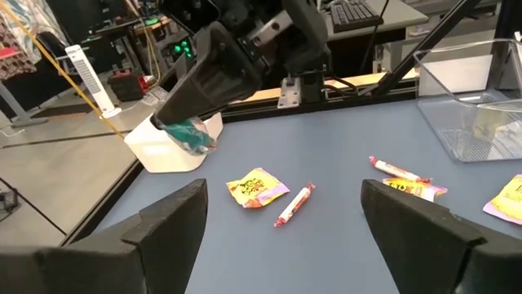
i need the depth for the yellow packet near [254, 190]
(in cm)
I'd estimate 40.7 cm.
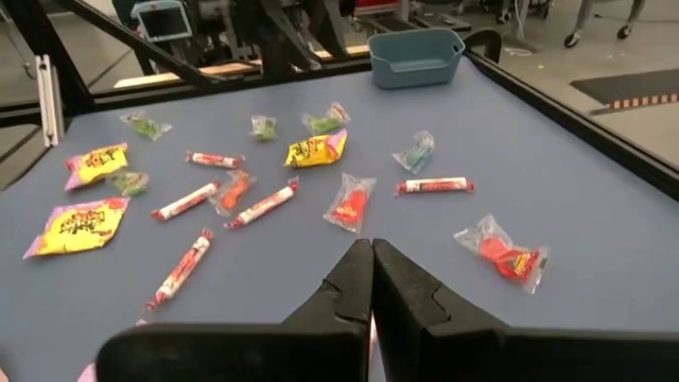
i need the depth for the yellow packet near [319, 150]
(in cm)
I'd estimate 41.4 cm.
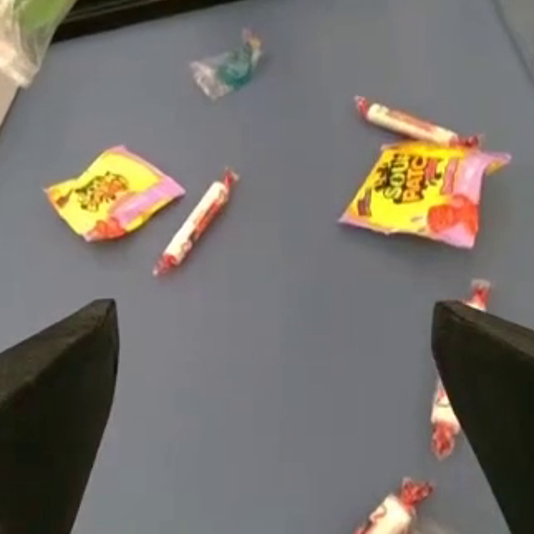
i need the depth for the yellow packet near [105, 201]
(in cm)
I'd estimate 37.2 cm.
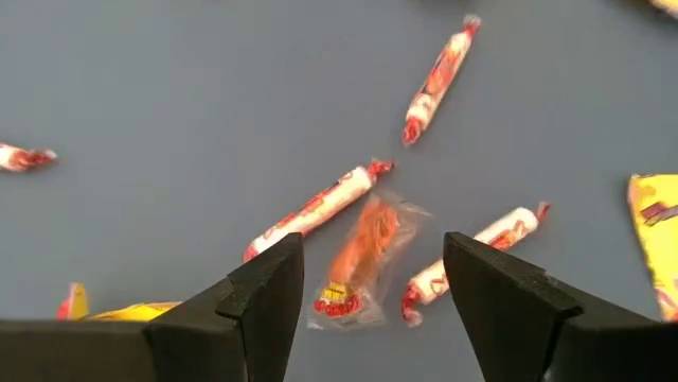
i need the depth for the yellow packet near [653, 189]
(in cm)
I'd estimate 15.8 cm.
